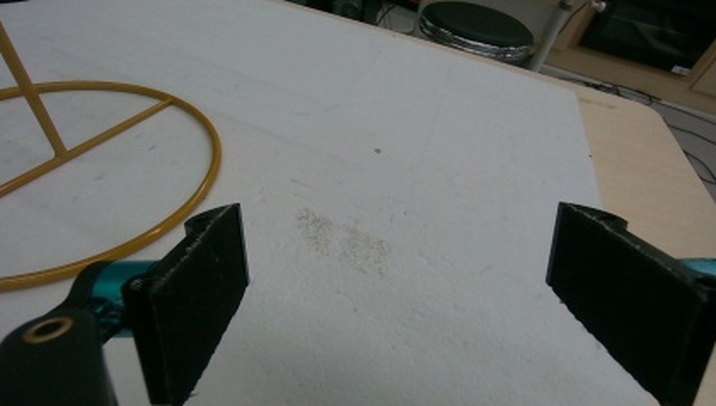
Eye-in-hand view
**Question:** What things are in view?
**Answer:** Two black gripper jaws, a yellow-brown ring-shaped frame, a white sheet on a wooden table, a round dark stool and some cables.

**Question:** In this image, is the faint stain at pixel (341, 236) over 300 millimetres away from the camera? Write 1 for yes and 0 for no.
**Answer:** 0

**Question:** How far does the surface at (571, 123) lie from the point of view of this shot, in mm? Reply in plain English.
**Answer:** The depth of the surface at (571, 123) is 326 millimetres.

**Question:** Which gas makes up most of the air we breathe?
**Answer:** Nitrogen.

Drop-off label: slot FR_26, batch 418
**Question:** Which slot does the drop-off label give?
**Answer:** The label gives slot FR_26.

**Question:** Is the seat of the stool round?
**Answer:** Yes, it's round.

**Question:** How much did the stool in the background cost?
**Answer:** The photo can't show that.

